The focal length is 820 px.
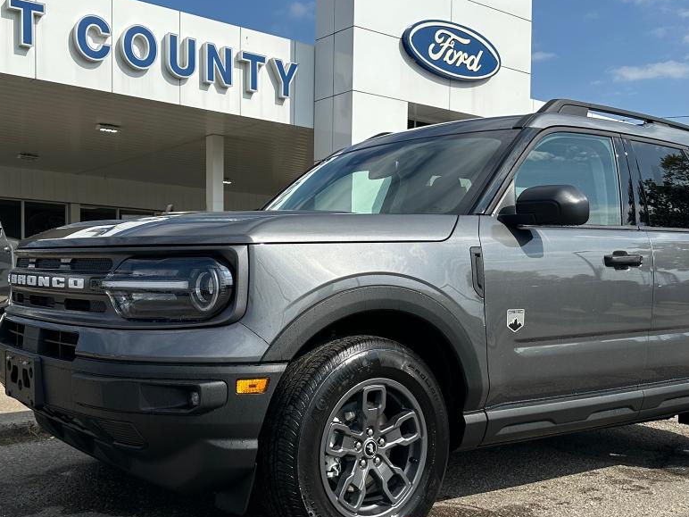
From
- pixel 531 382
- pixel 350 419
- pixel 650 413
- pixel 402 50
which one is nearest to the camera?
pixel 350 419

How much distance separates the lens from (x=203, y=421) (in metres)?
2.66

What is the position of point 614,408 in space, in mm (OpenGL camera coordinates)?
(1269, -712, -3952)

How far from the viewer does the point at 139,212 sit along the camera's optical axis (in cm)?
2595

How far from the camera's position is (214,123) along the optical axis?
16885 mm

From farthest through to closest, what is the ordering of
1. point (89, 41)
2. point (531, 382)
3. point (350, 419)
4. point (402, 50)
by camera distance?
point (402, 50)
point (89, 41)
point (531, 382)
point (350, 419)

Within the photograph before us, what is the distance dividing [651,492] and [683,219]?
4.72ft

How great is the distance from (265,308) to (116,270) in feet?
1.94

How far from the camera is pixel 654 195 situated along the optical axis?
440 centimetres

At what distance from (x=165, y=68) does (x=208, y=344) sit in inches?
502

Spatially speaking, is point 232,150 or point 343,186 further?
point 232,150

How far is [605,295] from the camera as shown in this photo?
3841 millimetres

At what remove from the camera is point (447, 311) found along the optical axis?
10.6 feet

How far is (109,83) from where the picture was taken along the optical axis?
13.9m

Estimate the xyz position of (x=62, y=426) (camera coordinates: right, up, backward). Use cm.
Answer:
(-113, -67, -316)

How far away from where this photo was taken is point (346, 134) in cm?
1650

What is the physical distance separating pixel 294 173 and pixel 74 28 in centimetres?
1065

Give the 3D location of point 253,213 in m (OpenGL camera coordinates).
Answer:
(-0.36, 0.18, -3.22)

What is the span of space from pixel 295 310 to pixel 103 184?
76.4ft

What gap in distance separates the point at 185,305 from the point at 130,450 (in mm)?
561

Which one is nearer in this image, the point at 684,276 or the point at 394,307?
the point at 394,307

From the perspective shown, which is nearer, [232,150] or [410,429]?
[410,429]

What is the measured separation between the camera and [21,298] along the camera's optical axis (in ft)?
11.7
